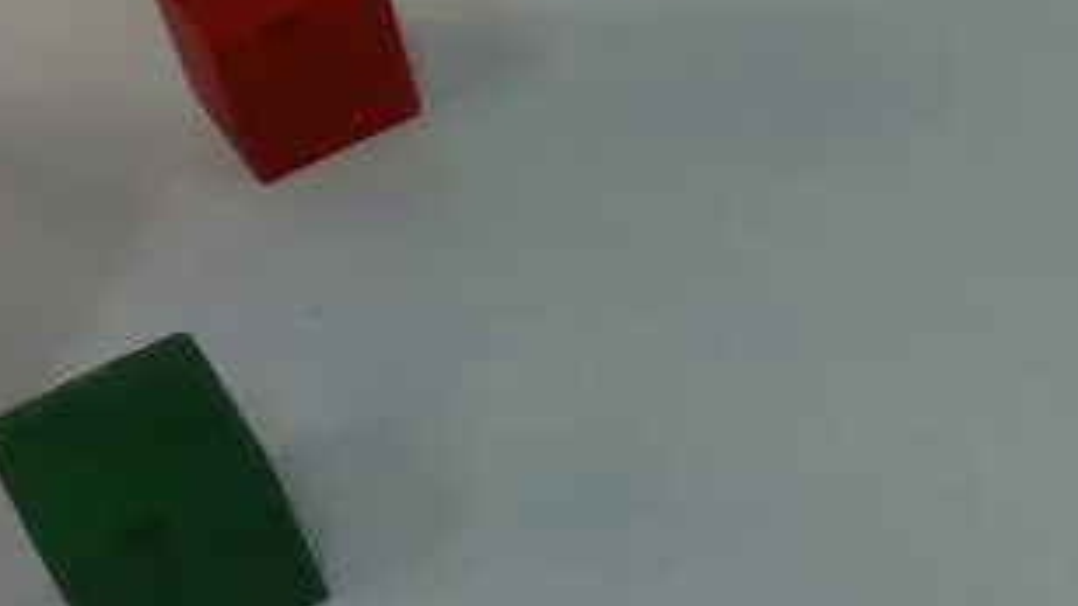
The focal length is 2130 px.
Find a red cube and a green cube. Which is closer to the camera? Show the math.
Red cube: pixel (274, 1), depth ~ 54.7 cm
Green cube: pixel (148, 499), depth ~ 44.4 cm
Compare the depths: 44.4 < 54.7
Closer: green cube
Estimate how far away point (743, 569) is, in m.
0.485
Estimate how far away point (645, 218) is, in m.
0.561
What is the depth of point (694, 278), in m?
0.546
